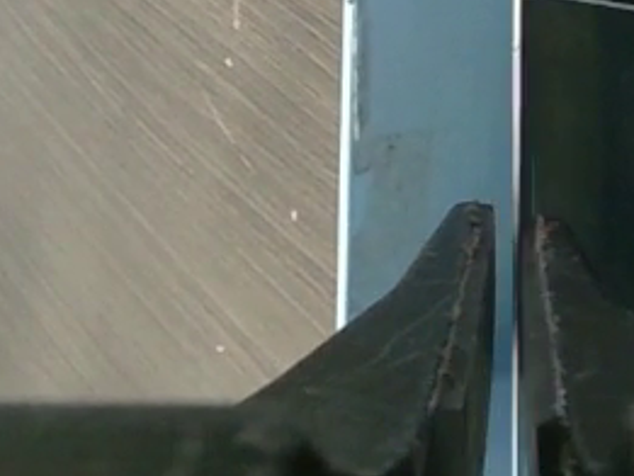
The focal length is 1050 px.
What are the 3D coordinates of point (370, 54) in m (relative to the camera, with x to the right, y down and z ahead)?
(0.010, -0.032, 0.185)

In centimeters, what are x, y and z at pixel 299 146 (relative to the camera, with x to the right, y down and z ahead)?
(-0.4, -2.8, 32.6)

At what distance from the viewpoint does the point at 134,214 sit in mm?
420

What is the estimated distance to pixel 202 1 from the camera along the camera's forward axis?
354 mm

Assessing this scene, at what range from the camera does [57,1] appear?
440 millimetres

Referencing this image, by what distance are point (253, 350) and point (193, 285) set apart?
0.129 feet

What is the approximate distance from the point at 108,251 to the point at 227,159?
0.333ft

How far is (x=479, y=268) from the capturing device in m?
0.117

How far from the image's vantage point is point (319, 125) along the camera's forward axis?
31.7cm

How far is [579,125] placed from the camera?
195 millimetres

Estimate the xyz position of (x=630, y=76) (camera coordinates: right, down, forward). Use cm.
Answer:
(5.7, -2.9, 18.2)

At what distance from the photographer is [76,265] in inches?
18.49

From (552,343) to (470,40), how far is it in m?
0.116

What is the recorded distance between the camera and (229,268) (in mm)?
372

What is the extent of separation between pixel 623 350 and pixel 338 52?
0.223 m

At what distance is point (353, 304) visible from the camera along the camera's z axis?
7.89 inches
